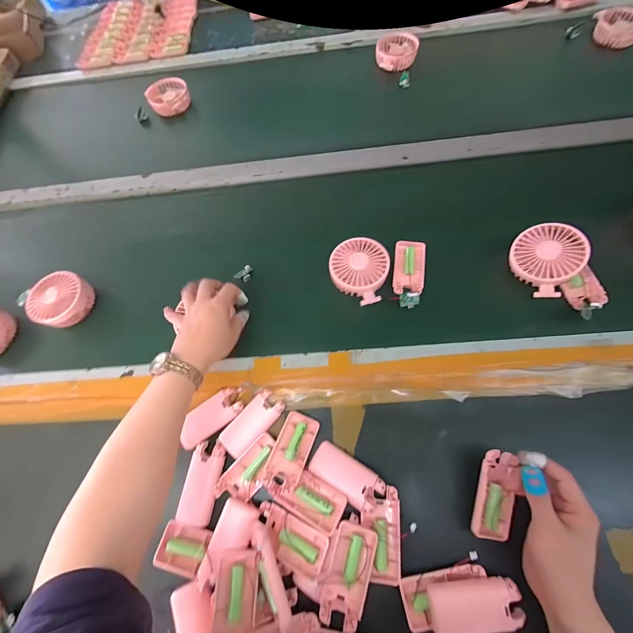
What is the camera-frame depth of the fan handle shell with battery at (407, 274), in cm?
47.0
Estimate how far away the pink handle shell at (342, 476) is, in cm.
38.1
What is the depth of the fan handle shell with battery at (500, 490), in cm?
34.7
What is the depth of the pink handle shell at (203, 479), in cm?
39.1
